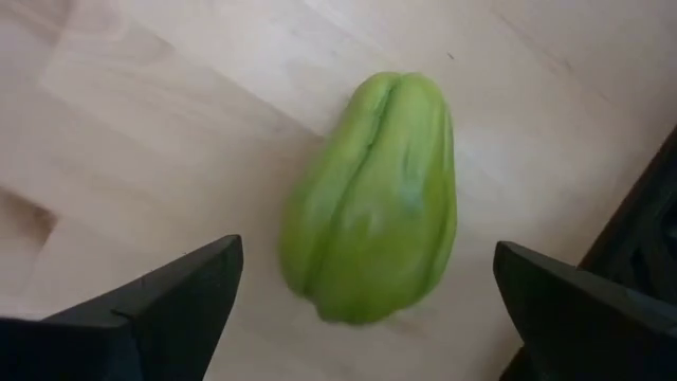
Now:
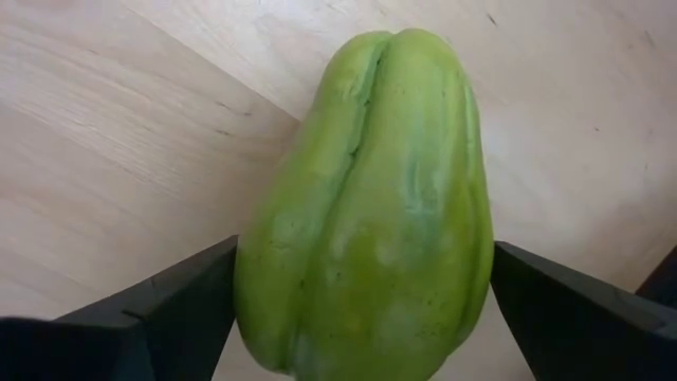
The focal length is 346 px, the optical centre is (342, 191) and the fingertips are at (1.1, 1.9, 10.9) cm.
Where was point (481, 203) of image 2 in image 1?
[450, 188]
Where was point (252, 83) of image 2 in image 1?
[280, 107]
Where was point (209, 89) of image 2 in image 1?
[250, 112]
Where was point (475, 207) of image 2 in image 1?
[445, 191]
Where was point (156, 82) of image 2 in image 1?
[212, 109]
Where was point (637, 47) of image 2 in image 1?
[558, 69]
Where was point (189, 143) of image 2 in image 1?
[236, 151]
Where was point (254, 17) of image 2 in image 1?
[282, 62]
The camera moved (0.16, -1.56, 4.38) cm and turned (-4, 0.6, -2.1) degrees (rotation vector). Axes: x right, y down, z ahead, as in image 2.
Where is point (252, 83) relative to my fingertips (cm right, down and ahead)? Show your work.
In image 1: (280, 107)
Lens distortion: small
Corrected for the turn = (280, 107) rotated by (4, -0.6, 2.1) degrees = (279, 78)
Parallax in x = 279 - 252 = 27 px
Pixels from centre = 279 - 342 = -63 px
Depth = (focal length * move right - pixels from centre * move ahead) / parallax = (346 * 0.16 - (-63) * 4.38) / 27 = (55.36 - (-275.94)) / 27 = 331.3 / 27 = 12.3 cm
Right of the camera = (x - centre x) * depth / focal length = (252 - 342) * 12.3 / 346 = -3.2 cm
Down from the camera = (y - centre y) * depth / focal length = (83 - 191) * 12.3 / 346 = -3.8 cm
From the fingertips = (right, down, depth) - fingertips = (-3.2, -3.8, 12.3) - (1.1, 1.9, 10.9) = (-4.3, -5.7, 1.4) cm
Between the fingers? no
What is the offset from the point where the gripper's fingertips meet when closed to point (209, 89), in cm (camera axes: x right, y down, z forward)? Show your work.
In image 1: (250, 112)
Lens distortion: small
Corrected for the turn = (250, 112) rotated by (4, -0.6, 2.1) degrees = (248, 82)
Parallax in x = 248 - 209 = 39 px
Pixels from centre = 248 - 342 = -94 px
Depth = (focal length * move right - pixels from centre * move ahead) / parallax = (346 * 0.16 - (-94) * 4.38) / 39 = (55.36 - (-411.72)) / 39 = 467.08 / 39 = 12.0 cm
Right of the camera = (x - centre x) * depth / focal length = (209 - 342) * 12.0 / 346 = -4.6 cm
Down from the camera = (y - centre y) * depth / focal length = (89 - 191) * 12.0 / 346 = -3.5 cm
From the fingertips = (right, down, depth) - fingertips = (-4.6, -3.5, 12.0) - (1.1, 1.9, 10.9) = (-5.7, -5.4, 1.1) cm
Between the fingers? no
